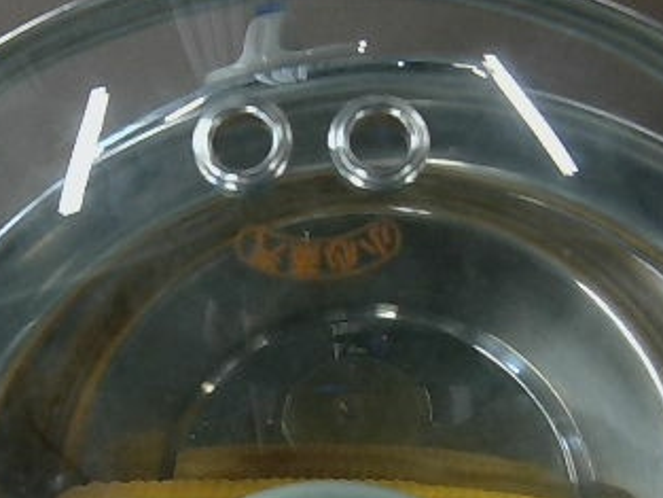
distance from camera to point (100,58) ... 21.0 centimeters
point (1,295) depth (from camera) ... 23.3 centimeters
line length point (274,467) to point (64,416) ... 6.1 centimeters
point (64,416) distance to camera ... 26.0 centimeters
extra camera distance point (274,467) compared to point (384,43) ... 5.5 centimeters
